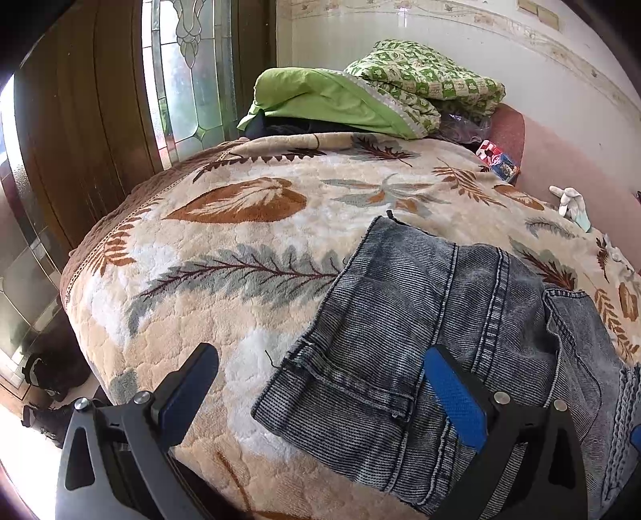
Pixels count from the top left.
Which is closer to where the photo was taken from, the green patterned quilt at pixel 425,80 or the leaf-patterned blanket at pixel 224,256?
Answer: the leaf-patterned blanket
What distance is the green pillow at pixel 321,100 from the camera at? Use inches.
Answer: approx. 16.3 inches
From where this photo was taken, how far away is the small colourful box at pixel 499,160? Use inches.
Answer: approx. 17.4 inches
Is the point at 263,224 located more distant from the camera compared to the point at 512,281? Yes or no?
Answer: yes
